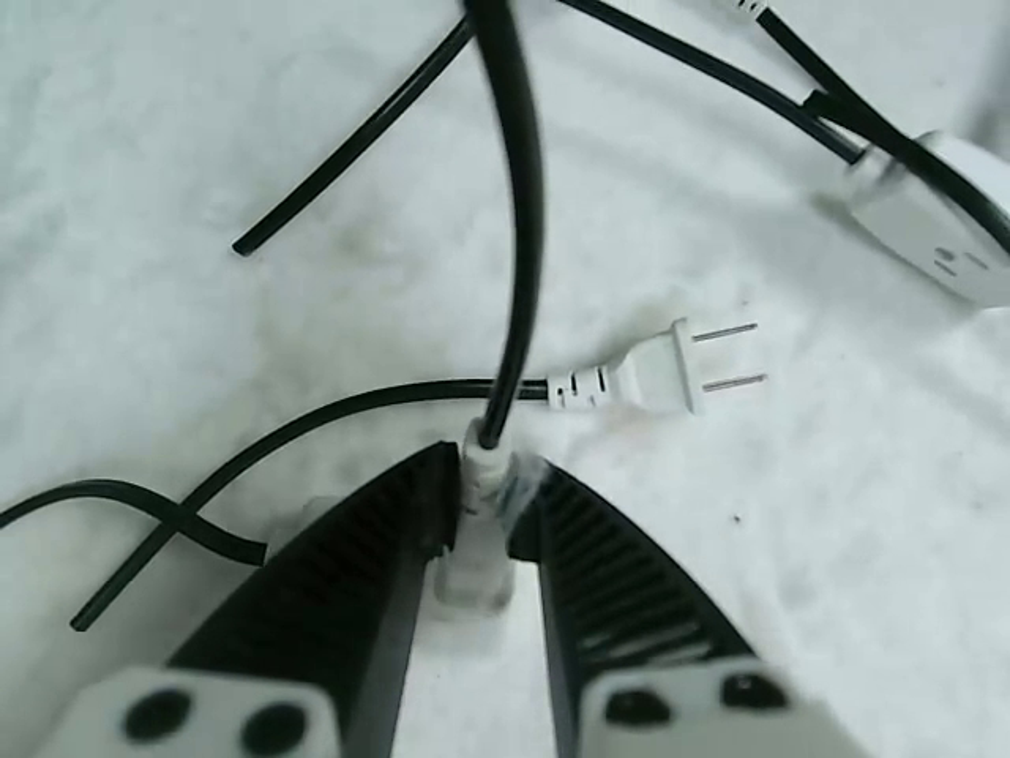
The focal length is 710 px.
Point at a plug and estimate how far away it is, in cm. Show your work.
Position in the image: (657, 378)
Edges: (656, 411), (658, 335)
Apparent span = sqrt((658 - 656)**2 + (411 - 335)**2) = 76 px
Physical span ~ 1.9 cm
Distance = focal length * physical span / apparent span = 710 * 1.9 / 76 = 17.8 cm
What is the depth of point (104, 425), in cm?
18.6
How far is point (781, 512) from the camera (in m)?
0.18
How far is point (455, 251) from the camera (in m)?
0.20
